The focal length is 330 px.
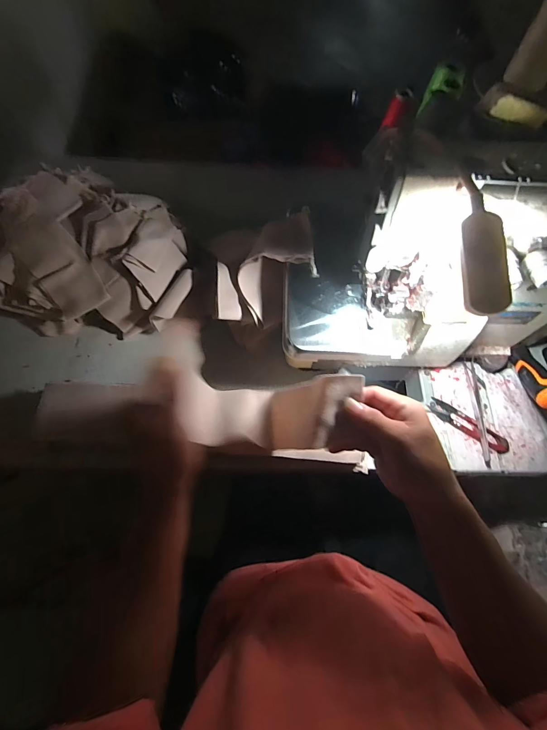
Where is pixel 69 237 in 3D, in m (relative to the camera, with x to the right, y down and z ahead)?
(-0.258, -0.161, 0.422)

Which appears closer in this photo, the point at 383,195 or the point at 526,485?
the point at 383,195

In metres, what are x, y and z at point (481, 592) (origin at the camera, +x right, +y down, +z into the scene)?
(0.169, 0.185, 0.271)

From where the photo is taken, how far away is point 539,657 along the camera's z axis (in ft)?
0.823

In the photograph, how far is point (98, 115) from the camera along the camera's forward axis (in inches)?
64.20

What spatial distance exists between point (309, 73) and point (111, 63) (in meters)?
1.233

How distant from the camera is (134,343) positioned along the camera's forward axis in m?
0.451

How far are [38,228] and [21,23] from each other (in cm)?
127.8

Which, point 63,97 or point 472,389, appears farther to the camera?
point 63,97

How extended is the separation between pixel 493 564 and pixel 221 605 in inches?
13.11

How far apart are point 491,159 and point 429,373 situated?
255 mm

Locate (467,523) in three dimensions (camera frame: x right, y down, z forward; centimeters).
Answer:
(15.7, 12.7, 26.9)

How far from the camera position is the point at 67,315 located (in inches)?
17.11

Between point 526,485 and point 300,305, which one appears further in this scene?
point 526,485

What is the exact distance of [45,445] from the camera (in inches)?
15.38

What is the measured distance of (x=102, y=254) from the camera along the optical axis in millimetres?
418

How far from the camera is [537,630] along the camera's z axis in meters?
0.254

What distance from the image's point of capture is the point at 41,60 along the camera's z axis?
3.965ft

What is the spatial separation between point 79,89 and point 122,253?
5.246 feet

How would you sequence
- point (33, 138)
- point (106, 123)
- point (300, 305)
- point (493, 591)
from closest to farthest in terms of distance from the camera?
point (493, 591) → point (300, 305) → point (33, 138) → point (106, 123)

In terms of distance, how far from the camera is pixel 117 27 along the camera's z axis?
159.1cm

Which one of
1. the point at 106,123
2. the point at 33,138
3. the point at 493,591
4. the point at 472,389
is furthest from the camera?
the point at 106,123

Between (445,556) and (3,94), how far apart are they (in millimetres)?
1656
